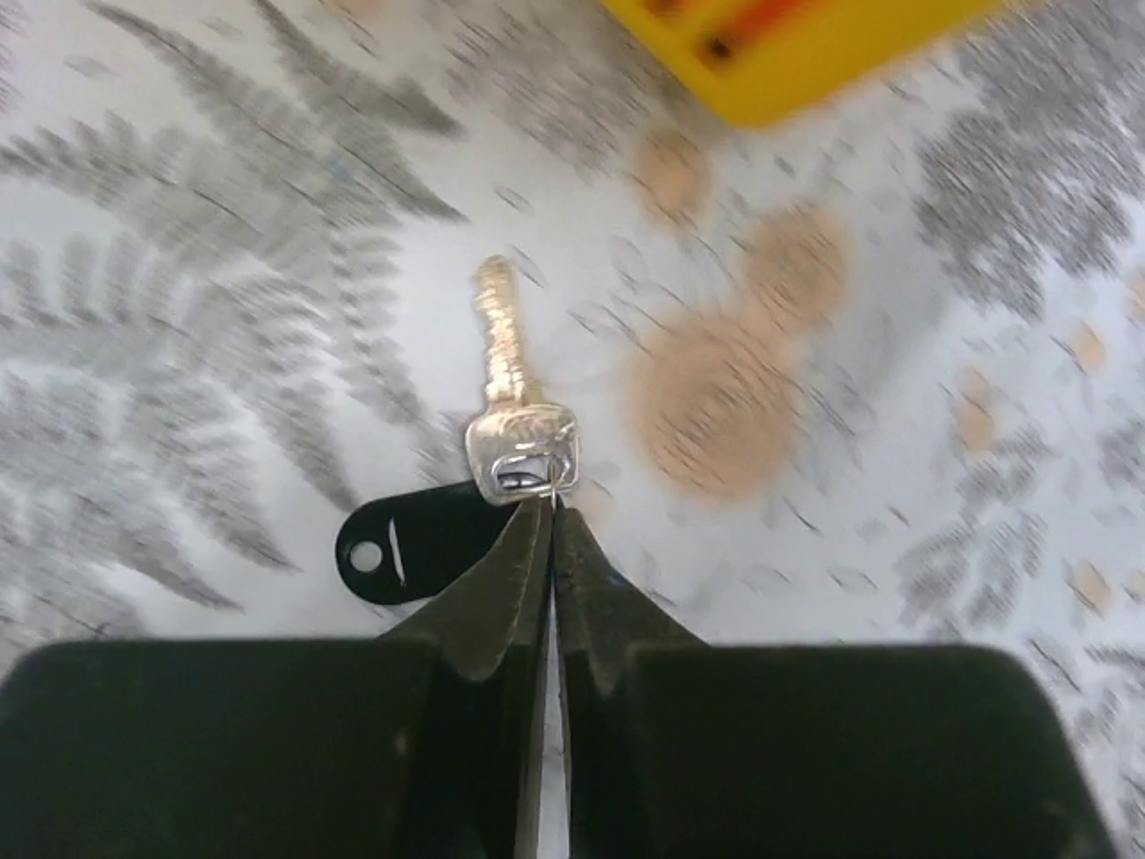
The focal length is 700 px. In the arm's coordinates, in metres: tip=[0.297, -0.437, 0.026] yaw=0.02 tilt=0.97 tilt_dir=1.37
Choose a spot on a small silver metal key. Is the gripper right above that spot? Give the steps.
Small silver metal key: pixel (523, 446)
Where the gripper would land: (543, 519)
Gap right in the picture ~ -0.006 m
Gap up in the picture ~ 0.016 m
Picture right, in the arm's axes = (cos(yaw), sin(yaw)) = (cos(0.02), sin(0.02)) = (1.000, 0.020)
Picture up, in the arm's axes = (-sin(yaw), cos(yaw)) = (-0.020, 1.000)
Move = gap right * picture right + gap up * picture up = -0.006 * (1.000, 0.020) + 0.016 * (-0.020, 1.000) = (-0.006, 0.016) m
Goal = tip + move = (0.297, -0.437) + (-0.006, 0.016) = (0.291, -0.421) m
Length of the move = sqrt((-0.006)**2 + 0.016**2) = 0.017 m
Lined up (within 0.02 m)? 0.017 < 0.02, so yes
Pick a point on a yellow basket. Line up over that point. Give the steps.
Yellow basket: pixel (757, 58)
Where the gripper would land: (543, 519)
Gap right in the picture ~ 0.033 m
Gap up in the picture ~ 0.091 m
Picture right, in the arm's axes = (cos(yaw), sin(yaw)) = (cos(0.02), sin(0.02)) = (1.000, 0.020)
Picture up, in the arm's axes = (-sin(yaw), cos(yaw)) = (-0.020, 1.000)
Move = gap right * picture right + gap up * picture up = 0.033 * (1.000, 0.020) + 0.091 * (-0.020, 1.000) = (0.031, 0.092) m
Goal = tip + move = (0.297, -0.437) + (0.031, 0.092) = (0.328, -0.345) m
Length of the move = sqrt(0.031**2 + 0.092**2) = 0.097 m
Lined up before the move (within 0.02 m)? 0.097 >= 0.02, so no
